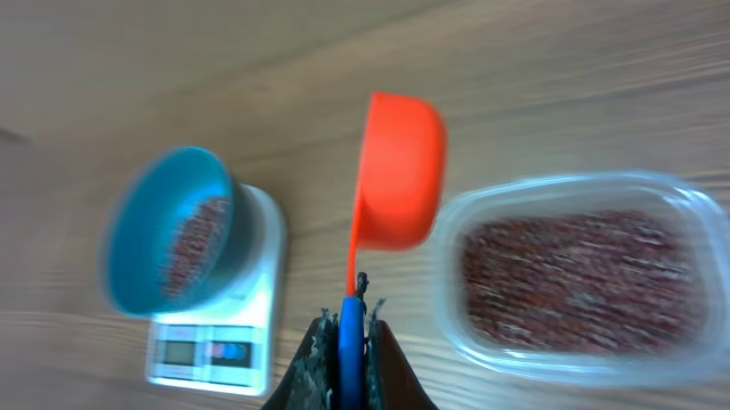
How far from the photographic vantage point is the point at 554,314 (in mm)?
255

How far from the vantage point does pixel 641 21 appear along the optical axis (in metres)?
0.333

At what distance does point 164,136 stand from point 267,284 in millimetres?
380

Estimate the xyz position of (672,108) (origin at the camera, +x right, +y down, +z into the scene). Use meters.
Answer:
(0.250, -0.076, 0.295)

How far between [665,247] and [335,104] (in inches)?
13.97

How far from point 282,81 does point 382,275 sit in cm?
32.7

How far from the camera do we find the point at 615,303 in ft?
0.790

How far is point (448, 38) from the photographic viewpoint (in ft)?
1.387

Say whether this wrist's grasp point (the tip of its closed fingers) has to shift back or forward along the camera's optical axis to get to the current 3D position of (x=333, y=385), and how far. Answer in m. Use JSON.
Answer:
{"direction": "back", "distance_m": 0.033}

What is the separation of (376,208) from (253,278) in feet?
0.956

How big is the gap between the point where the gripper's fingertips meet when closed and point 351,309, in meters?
0.015

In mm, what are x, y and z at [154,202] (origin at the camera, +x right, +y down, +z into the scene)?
(-234, -1, 415)

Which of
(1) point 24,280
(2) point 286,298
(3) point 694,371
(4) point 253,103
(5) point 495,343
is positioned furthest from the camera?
(1) point 24,280

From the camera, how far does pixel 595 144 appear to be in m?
0.311

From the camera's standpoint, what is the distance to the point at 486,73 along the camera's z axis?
15.09 inches

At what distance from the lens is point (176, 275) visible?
1.286 feet

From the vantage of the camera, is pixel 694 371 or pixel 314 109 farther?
pixel 314 109

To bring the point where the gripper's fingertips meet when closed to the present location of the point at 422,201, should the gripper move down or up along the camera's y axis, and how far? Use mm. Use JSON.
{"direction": "up", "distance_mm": 36}

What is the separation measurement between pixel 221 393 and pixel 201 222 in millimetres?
181

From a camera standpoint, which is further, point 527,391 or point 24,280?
point 24,280

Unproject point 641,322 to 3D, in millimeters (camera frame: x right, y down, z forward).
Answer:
(175, 75, 229)

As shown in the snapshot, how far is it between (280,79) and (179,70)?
0.618 feet

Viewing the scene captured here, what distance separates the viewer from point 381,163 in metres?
0.123

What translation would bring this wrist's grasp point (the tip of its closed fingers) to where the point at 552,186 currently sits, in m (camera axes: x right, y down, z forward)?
(0.125, -0.046, 0.147)

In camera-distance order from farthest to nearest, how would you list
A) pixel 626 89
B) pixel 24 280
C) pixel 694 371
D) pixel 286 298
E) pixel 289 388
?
pixel 24 280 > pixel 286 298 > pixel 626 89 > pixel 694 371 > pixel 289 388

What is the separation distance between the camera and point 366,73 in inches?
18.06

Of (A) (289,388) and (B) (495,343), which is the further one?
(B) (495,343)
